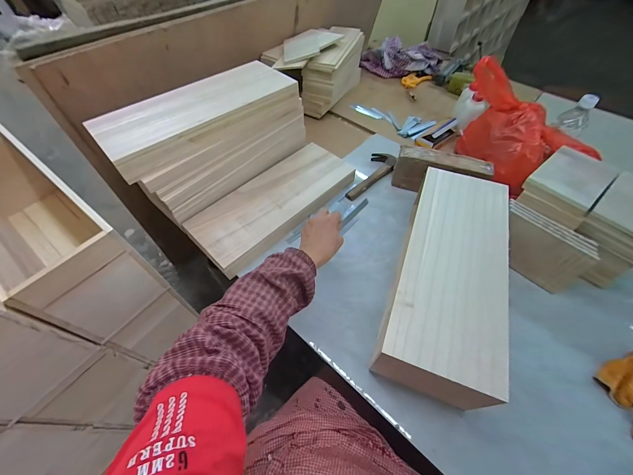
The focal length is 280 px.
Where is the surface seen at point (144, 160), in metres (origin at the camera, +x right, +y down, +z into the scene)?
(-0.303, -0.135, 0.485)

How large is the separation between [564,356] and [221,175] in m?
0.722

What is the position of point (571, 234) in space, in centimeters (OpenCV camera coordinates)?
(45.5, -0.5, 49.2)

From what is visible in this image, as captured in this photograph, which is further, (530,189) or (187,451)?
(530,189)

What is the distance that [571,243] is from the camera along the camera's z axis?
484 millimetres

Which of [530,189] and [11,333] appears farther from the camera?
[530,189]

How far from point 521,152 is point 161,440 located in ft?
2.532

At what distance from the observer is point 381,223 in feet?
2.085

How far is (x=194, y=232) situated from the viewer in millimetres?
574

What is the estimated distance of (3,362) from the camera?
0.316 meters

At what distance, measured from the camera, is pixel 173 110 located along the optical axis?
1.771 feet

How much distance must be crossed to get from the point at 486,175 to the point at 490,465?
0.497 meters

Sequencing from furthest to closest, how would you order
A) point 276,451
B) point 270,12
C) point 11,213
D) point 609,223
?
point 270,12
point 11,213
point 609,223
point 276,451

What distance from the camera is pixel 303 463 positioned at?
405mm

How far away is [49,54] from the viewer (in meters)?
0.538

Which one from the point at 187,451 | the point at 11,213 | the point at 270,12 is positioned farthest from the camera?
the point at 270,12

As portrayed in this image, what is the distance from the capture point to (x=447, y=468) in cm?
39.0

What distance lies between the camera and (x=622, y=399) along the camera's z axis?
0.428 metres

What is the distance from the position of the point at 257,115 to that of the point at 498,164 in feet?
1.805

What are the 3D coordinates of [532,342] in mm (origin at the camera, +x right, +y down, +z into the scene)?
(382, 186, 486)

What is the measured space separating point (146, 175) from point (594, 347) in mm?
874

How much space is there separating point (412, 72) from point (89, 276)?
1144 mm

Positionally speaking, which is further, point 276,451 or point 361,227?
point 361,227
